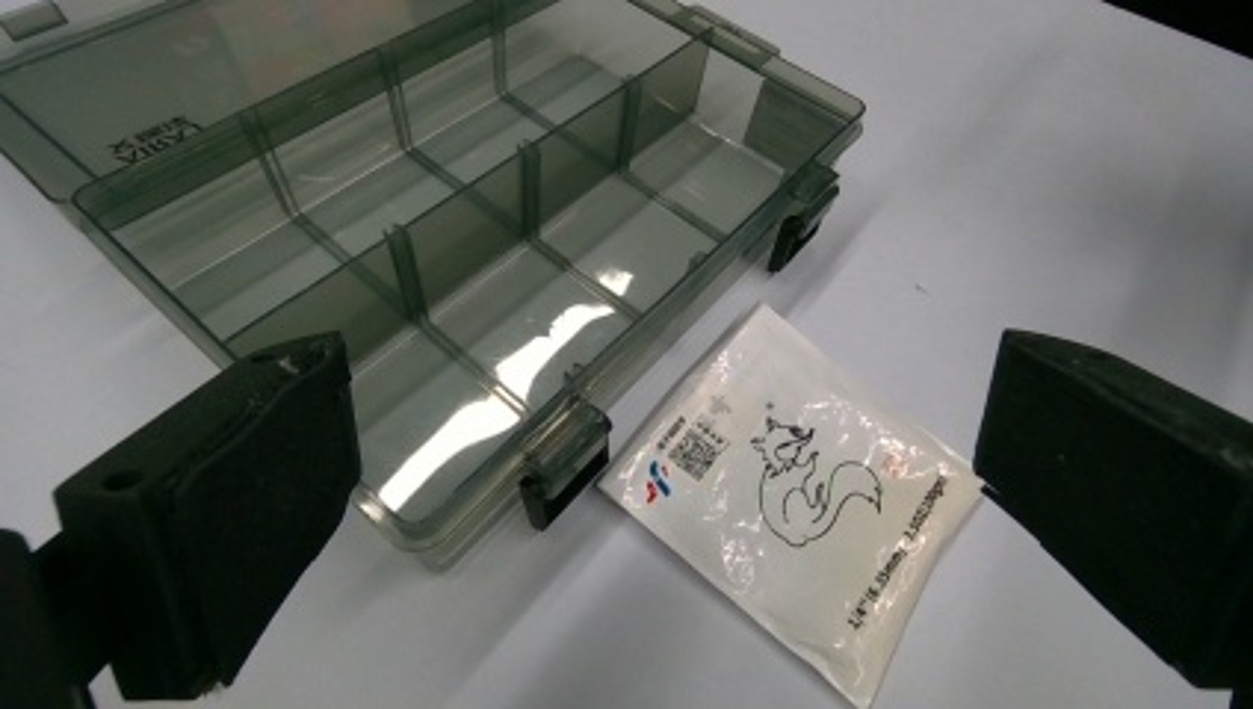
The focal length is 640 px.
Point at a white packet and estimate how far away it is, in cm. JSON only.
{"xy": [802, 494], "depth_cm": 17.5}
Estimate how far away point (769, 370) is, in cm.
19.0
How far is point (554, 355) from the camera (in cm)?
19.5
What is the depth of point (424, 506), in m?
0.167
